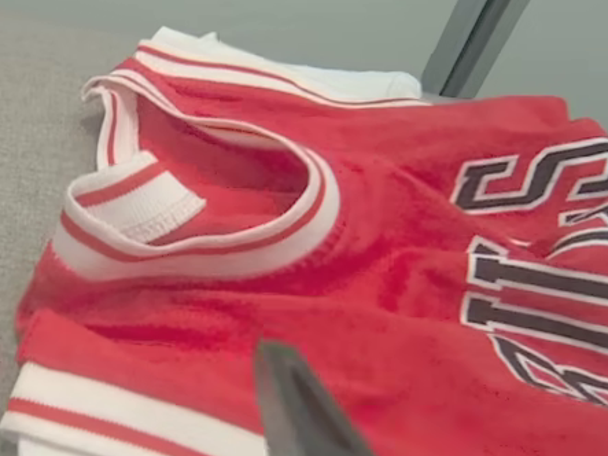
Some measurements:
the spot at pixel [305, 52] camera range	68.5 cm
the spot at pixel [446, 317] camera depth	22.3 cm
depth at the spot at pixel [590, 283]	22.7 cm
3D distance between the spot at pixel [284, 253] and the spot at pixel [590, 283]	9.7 cm
